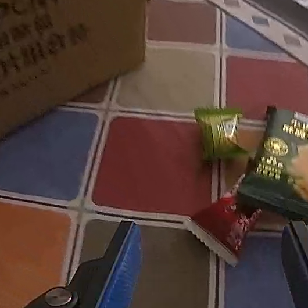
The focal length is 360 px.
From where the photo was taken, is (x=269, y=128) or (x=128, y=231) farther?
(x=269, y=128)

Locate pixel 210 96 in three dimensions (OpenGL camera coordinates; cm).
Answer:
(3.9, 4.0, -24.5)

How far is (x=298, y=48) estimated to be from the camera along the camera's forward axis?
27.6 centimetres

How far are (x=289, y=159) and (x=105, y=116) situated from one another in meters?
0.122

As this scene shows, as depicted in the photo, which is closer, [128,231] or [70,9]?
[128,231]

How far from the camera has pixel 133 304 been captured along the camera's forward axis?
16.7 cm

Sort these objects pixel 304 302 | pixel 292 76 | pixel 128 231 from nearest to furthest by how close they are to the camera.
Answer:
1. pixel 304 302
2. pixel 128 231
3. pixel 292 76

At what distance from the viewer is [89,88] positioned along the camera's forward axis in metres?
0.245

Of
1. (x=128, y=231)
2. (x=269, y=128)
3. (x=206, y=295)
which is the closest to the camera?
(x=128, y=231)

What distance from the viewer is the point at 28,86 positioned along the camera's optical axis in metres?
0.209

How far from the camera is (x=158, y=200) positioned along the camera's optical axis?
20.0cm

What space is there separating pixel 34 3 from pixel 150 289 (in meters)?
0.159

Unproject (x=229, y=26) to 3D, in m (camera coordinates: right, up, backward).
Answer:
(0.063, 0.111, -0.293)

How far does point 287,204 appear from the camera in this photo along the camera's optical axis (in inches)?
6.37

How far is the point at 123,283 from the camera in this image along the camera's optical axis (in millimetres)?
94

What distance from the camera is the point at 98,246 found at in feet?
0.610

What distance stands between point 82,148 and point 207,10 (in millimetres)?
180

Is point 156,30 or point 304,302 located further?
point 156,30

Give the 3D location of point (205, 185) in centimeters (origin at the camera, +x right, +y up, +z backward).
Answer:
(3.0, -1.8, -20.5)

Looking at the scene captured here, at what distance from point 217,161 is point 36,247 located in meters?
0.117

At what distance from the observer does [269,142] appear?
0.624 feet

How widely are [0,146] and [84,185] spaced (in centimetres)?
6.9
